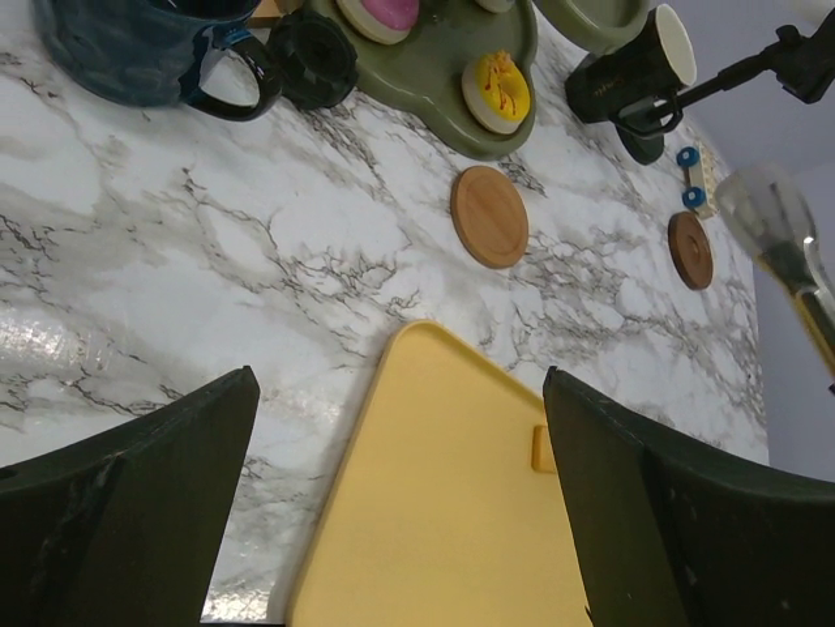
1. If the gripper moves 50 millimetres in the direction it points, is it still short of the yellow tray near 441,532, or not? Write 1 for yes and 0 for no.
0
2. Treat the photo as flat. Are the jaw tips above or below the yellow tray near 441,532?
above
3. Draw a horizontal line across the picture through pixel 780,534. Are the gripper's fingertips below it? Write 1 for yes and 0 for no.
0
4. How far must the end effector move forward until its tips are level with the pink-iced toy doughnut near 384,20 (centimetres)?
31.6 centimetres
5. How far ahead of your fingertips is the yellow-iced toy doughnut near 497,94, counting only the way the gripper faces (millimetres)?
333 millimetres
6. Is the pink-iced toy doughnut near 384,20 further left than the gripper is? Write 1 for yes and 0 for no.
1
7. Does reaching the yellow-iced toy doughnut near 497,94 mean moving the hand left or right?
right
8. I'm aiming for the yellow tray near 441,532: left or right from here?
right
